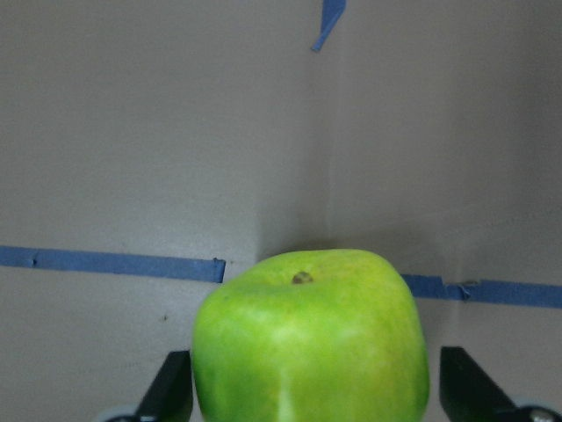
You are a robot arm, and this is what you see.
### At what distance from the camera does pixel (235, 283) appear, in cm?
15.2

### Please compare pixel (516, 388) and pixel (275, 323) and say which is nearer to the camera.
pixel (275, 323)

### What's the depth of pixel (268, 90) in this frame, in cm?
17.9

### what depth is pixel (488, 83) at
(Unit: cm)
16.8

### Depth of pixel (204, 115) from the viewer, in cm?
18.3

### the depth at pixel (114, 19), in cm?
18.4

